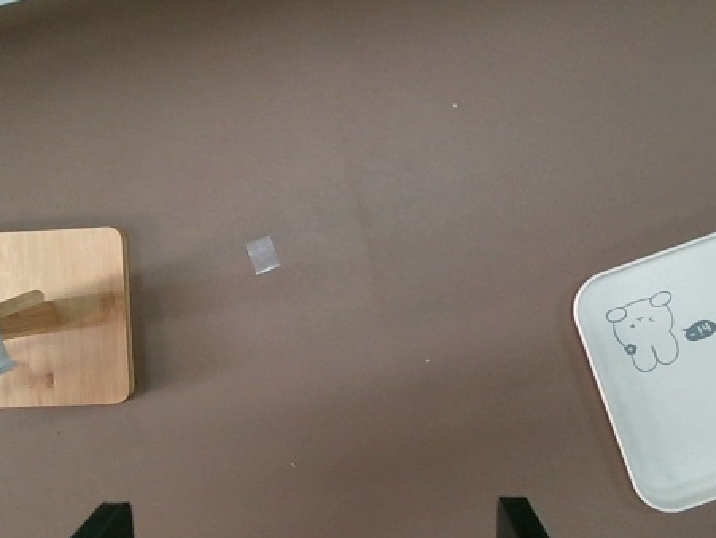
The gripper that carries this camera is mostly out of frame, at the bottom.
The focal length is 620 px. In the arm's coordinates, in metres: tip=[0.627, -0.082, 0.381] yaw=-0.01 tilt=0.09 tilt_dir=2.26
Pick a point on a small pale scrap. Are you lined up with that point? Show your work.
Small pale scrap: at (263, 250)
Where the gripper would land: (372, 340)
Offset right in the image ≈ -0.098 m
Offset up in the image ≈ 0.082 m
Image right, in the arm's axes = (cos(yaw), sin(yaw)) = (cos(-0.01), sin(-0.01)) = (1.000, -0.010)
Image up, in the arm's axes = (-sin(yaw), cos(yaw)) = (0.010, 1.000)
Move = offset right × image right + offset up × image up = -0.098 × (1.000, -0.010) + 0.082 × (0.010, 1.000) = (-0.097, 0.083) m
New position = tip + move = (0.627, -0.082) + (-0.097, 0.083) = (0.530, 0.001) m
Length of the move = √((-0.097)² + 0.083²) = 0.128 m
Lined up (within 0.02 m)? 0.128 ≥ 0.02, so no
